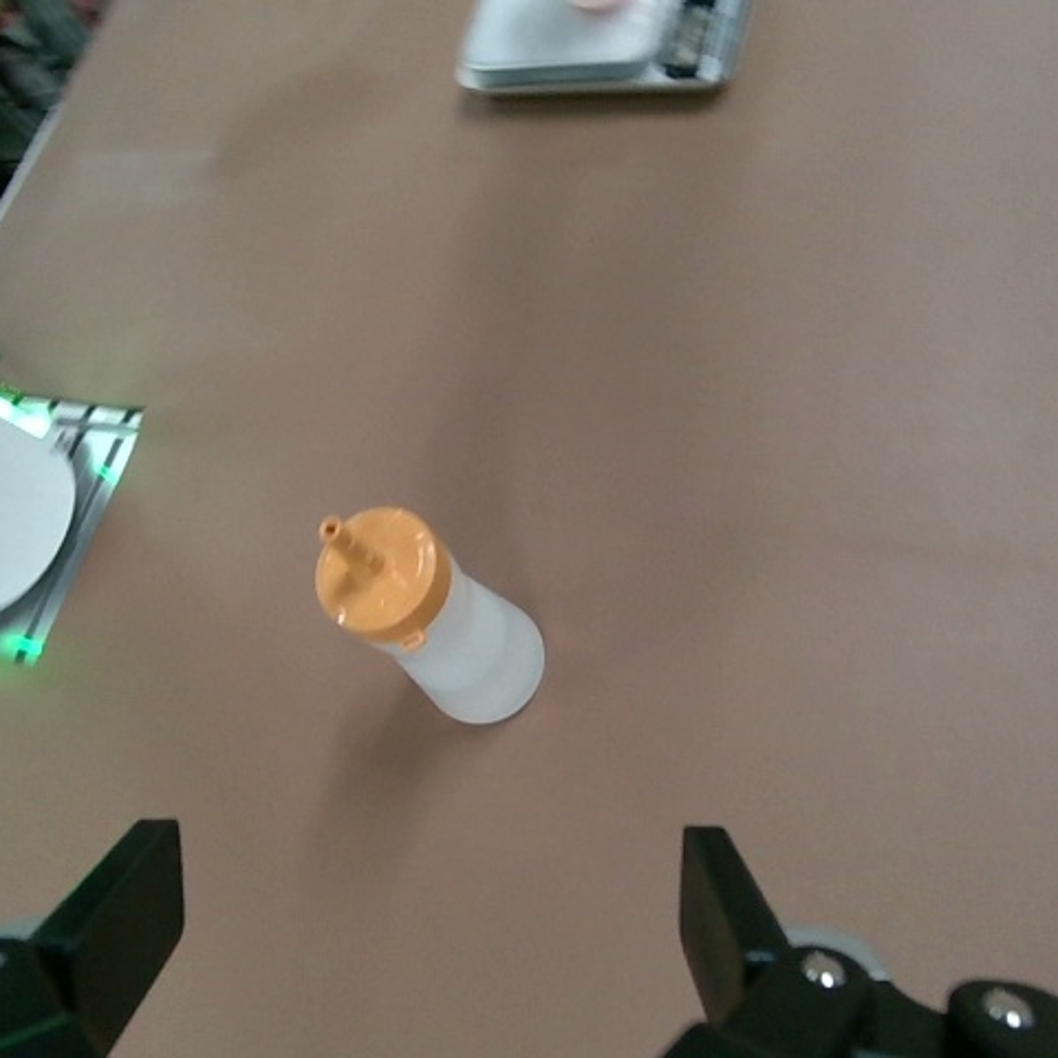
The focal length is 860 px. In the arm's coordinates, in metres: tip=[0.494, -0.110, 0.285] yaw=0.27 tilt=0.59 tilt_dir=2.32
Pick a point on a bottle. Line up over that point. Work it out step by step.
Bottle: pixel (393, 585)
Where the gripper would land: (641, 869)
Error right in the picture ≈ -0.069 m
Error up in the picture ≈ 0.104 m
Picture right, in the arm's axes = (cos(yaw), sin(yaw)) = (cos(0.27), sin(0.27)) = (0.964, 0.267)
Picture up, in the arm's axes = (-sin(yaw), cos(yaw)) = (-0.267, 0.964)
Move = error right * picture right + error up * picture up = -0.069 * (0.964, 0.267) + 0.104 * (-0.267, 0.964) = (-0.094, 0.082) m
Target = tip + move = (0.494, -0.110) + (-0.094, 0.082) = (0.400, -0.028) m
Distance to move = sqrt((-0.094)^2 + 0.082^2) = 0.125 m
Lined up before the move (within 0.02 m)? 0.125 >= 0.02, so no
